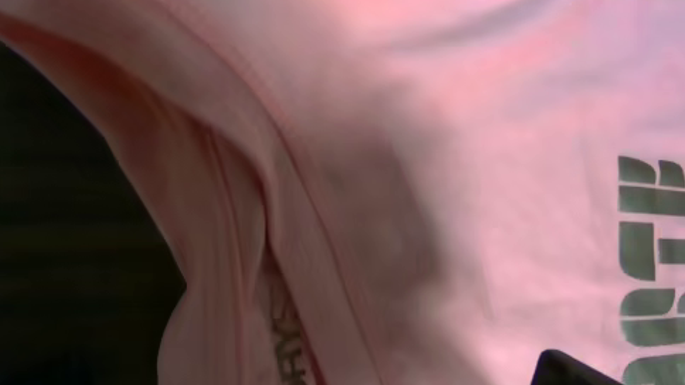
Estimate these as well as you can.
Give me the depth of pixel column 602, row 331. (in cm) Roughly is fine.
15 cm

Is pixel column 416, row 239 or pixel column 10, row 54 the nearer one?
pixel column 10, row 54

Checking: how far is pixel column 575, row 217 from my camera right now? (in cm) Roughly is fine.
15 cm

hey which is further back, pixel column 435, row 154 or pixel column 323, row 354
pixel column 435, row 154

Based on this photo, what's the distance between pixel column 323, row 354 and pixel column 435, row 154? (in cm) Roughly is fine.
6 cm

What's the depth to pixel column 511, row 55? (in cm) Roughly is fine.
15 cm

